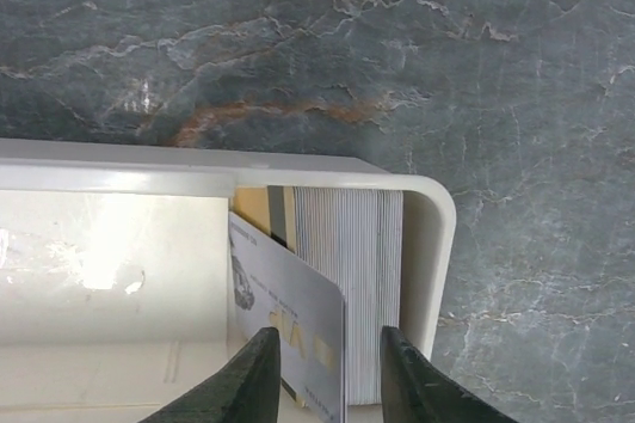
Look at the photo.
how far do I still have to push forward to be even with the white tray seen at <26, 276>
Answer in m. Leave out the unit.
Answer: 0.046
How far do I need to slide sideways to line up with the white tray seen at <26, 276>? Answer in m. Leave out the unit. Positive means right.
Answer: -0.118
